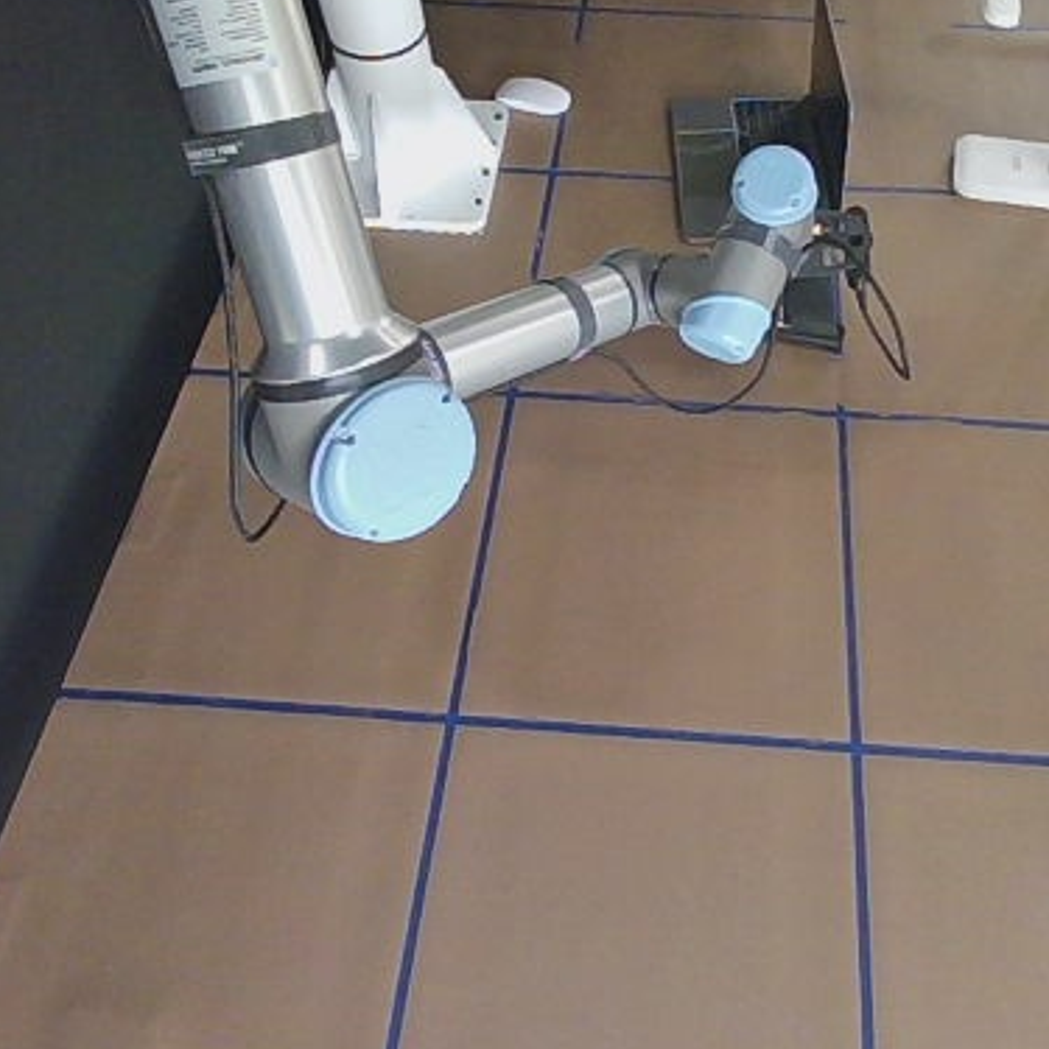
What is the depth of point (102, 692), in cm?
103.7
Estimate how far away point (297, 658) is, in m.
1.06
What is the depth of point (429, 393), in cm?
68.6
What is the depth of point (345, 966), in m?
0.90
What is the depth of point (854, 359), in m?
1.28
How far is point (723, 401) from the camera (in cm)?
122.7
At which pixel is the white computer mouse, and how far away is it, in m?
(541, 96), 1.547 m
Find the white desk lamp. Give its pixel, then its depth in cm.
(991, 172), 145.1 cm
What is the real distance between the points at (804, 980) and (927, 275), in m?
0.86
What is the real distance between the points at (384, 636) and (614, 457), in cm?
32.2
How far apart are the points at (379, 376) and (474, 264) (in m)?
0.73
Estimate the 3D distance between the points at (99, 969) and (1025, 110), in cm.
156.8
